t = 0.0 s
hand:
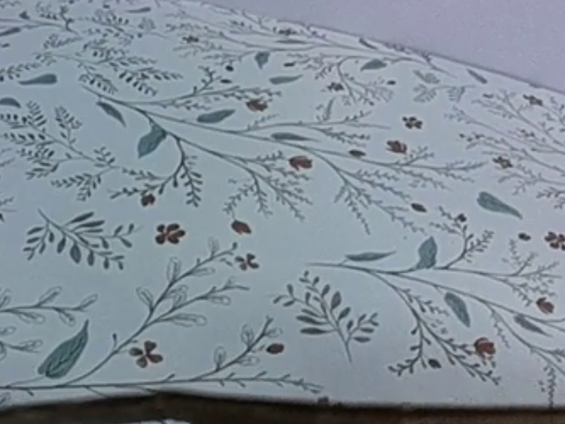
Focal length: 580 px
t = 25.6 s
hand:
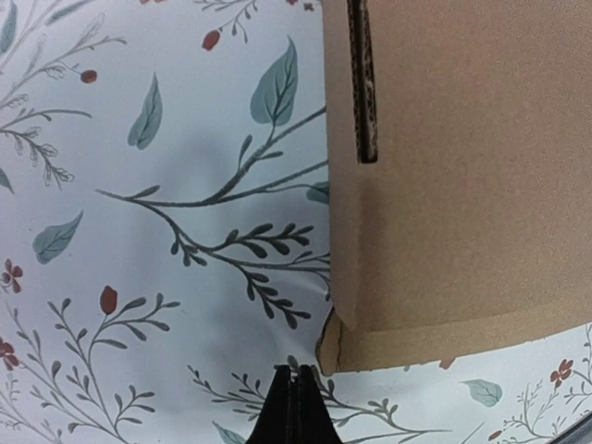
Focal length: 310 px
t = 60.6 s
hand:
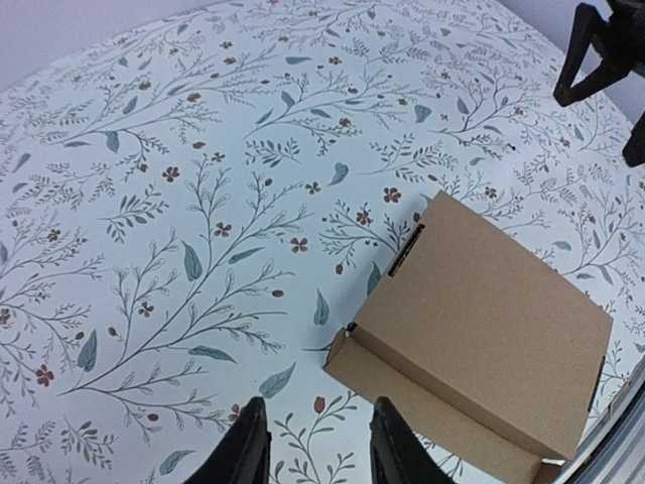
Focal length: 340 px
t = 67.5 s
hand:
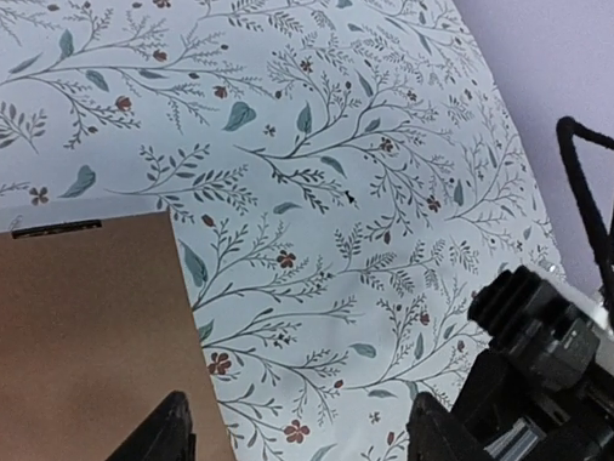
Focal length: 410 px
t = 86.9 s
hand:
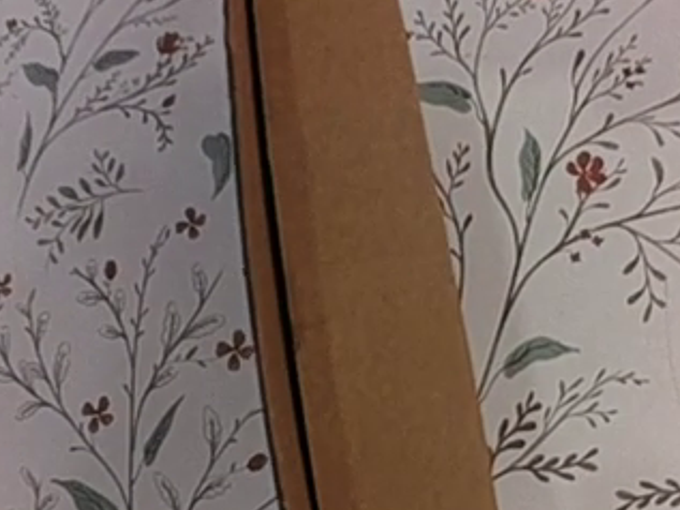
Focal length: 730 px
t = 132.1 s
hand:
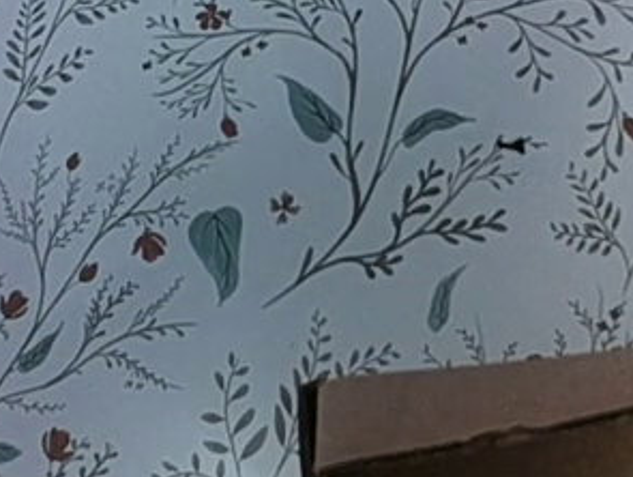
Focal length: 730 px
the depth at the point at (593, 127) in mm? 259
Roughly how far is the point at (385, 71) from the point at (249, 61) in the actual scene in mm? 52
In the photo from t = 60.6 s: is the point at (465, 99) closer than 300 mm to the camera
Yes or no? no
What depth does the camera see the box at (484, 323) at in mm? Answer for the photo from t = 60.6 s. 212
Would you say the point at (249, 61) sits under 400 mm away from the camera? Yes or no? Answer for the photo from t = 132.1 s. yes
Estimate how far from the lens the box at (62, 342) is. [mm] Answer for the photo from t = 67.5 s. 177
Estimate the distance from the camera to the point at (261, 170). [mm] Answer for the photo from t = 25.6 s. 99
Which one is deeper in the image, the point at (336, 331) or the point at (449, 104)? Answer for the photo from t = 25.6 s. point at (336, 331)
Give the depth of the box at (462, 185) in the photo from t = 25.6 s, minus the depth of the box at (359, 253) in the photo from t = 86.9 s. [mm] -60
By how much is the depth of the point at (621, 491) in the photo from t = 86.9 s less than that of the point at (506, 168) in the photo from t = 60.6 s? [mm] 93
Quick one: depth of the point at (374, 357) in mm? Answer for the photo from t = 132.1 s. 240
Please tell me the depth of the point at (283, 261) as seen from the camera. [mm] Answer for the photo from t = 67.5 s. 294
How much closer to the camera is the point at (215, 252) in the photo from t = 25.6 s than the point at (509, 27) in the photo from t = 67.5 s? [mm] 481
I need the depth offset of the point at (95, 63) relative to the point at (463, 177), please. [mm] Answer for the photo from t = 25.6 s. 25
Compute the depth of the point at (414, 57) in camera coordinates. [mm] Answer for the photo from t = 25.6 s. 66
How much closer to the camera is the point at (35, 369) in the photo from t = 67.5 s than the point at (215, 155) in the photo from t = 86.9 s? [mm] 127
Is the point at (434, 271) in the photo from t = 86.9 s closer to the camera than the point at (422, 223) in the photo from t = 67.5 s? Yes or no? yes
